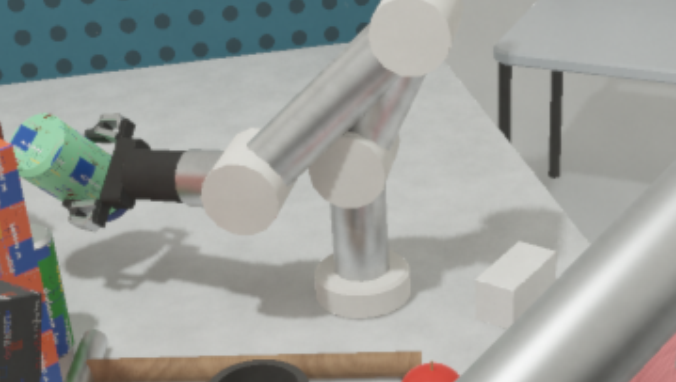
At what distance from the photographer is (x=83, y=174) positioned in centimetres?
133.0

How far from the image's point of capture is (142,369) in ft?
4.009

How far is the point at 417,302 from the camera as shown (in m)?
1.340

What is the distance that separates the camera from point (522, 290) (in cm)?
127.4

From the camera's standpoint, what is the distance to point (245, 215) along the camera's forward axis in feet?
4.022

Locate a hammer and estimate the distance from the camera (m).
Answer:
(202, 367), 1.218 m

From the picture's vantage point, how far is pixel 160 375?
4.006 ft

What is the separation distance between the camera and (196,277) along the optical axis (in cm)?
141.5

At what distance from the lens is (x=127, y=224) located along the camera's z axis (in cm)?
153.7
